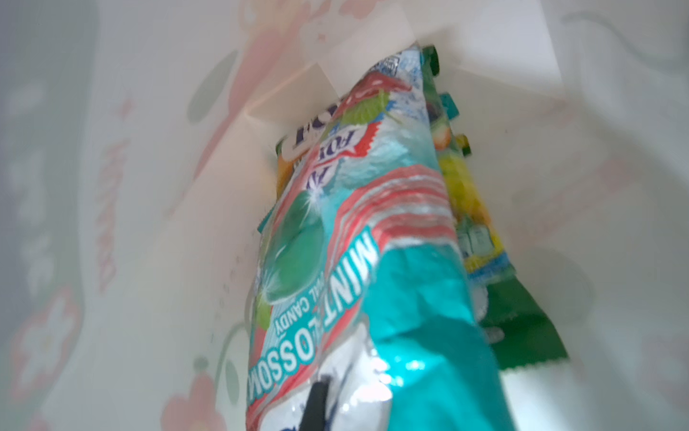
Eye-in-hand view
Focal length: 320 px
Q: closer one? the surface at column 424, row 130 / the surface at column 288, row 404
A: The surface at column 288, row 404.
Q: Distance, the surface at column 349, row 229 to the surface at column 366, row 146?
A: 3.5 centimetres.
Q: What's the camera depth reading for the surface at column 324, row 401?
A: 8.0 centimetres.
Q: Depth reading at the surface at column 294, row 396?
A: 9.7 centimetres.
